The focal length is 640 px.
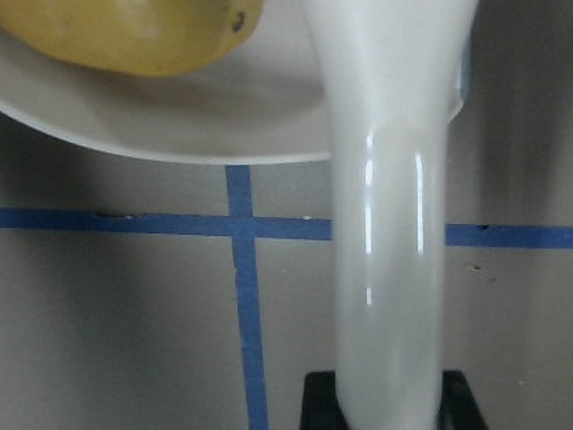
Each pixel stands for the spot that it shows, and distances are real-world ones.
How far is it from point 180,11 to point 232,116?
6.3 cm

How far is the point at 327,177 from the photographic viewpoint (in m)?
0.250

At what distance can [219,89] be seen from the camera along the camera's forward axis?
234 millimetres

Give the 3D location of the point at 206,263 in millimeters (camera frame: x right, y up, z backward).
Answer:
(-34, -21, -279)

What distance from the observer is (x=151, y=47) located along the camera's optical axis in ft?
0.571

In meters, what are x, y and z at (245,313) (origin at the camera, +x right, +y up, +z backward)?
(-0.018, -0.044, -0.288)

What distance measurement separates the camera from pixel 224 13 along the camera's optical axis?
0.179 m

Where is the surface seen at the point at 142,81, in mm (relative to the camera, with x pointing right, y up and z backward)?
(-49, 46, -221)

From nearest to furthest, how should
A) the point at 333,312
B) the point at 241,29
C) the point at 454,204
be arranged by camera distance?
the point at 241,29 → the point at 454,204 → the point at 333,312

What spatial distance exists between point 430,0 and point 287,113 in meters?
0.111

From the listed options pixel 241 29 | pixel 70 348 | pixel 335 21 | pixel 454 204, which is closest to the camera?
pixel 335 21

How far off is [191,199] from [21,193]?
7.5cm

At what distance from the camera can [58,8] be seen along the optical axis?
167 millimetres

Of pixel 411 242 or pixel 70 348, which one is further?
pixel 70 348

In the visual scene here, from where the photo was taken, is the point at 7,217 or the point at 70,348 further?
the point at 70,348

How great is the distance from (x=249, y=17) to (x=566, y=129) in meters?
0.121

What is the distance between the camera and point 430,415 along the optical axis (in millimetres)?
142

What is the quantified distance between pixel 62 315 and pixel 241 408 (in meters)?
0.095

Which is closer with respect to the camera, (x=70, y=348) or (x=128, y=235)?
(x=128, y=235)

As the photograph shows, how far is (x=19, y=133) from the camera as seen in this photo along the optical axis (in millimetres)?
266

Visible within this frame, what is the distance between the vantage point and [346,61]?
0.409ft

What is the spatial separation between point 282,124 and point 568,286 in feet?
0.438

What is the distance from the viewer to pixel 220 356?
0.302 m
